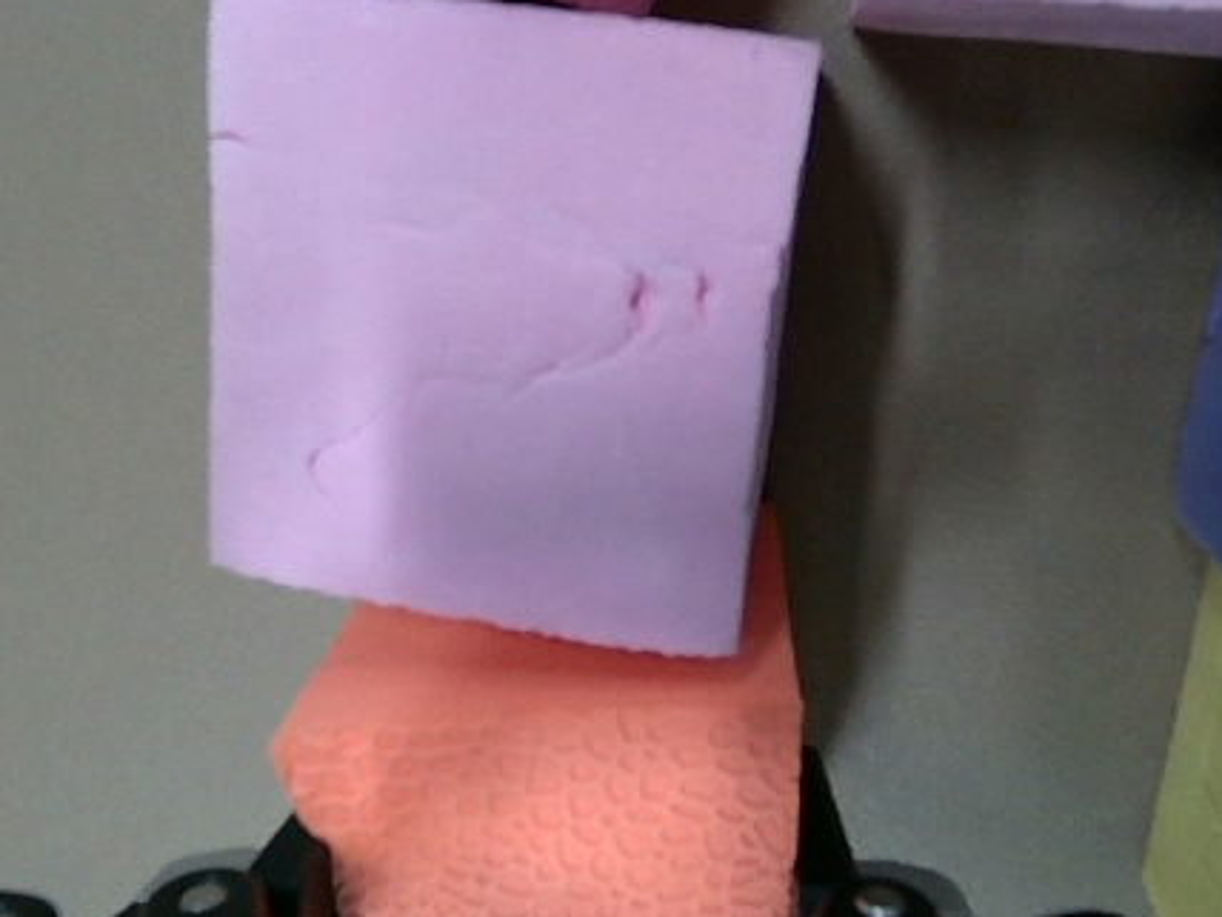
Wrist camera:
Can you estimate how wide the pink block near (x=503, y=224) actually is? Reply in plain English. Answer: The pink block near (x=503, y=224) has a width of 58 mm.
Could you estimate how far the orange block near (x=555, y=818) is from the camera? Reply in plain English. Answer: The distance between the lens and the orange block near (x=555, y=818) is 119 mm.
Depth estimate for the pink block near (x=503, y=224), please. Reply in plain English. Answer: The depth of the pink block near (x=503, y=224) is 108 mm.
